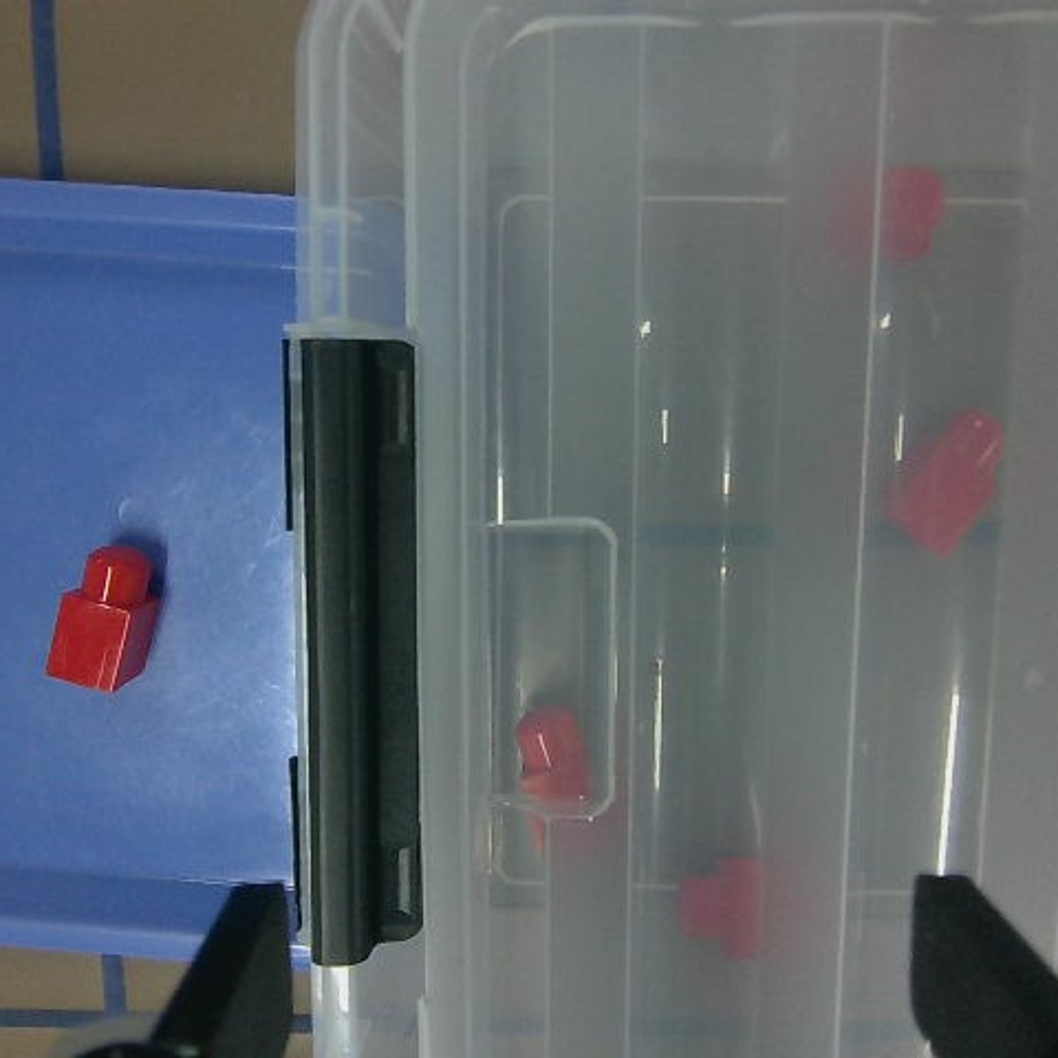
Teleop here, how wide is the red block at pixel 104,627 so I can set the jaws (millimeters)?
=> 39 mm.
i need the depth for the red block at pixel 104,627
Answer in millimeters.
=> 427 mm.
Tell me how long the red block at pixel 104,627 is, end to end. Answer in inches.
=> 2.4 in.
